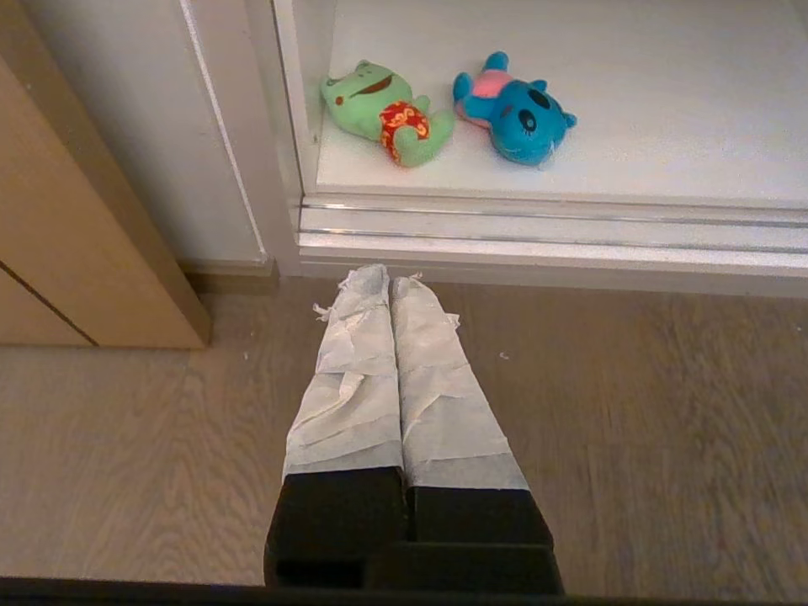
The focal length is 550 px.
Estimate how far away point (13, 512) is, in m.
0.701
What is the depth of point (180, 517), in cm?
68.5
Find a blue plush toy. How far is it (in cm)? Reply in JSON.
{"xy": [505, 103], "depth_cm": 73.1}
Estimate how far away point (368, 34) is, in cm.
91.5
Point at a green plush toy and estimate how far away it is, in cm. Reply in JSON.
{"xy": [378, 112], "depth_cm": 75.2}
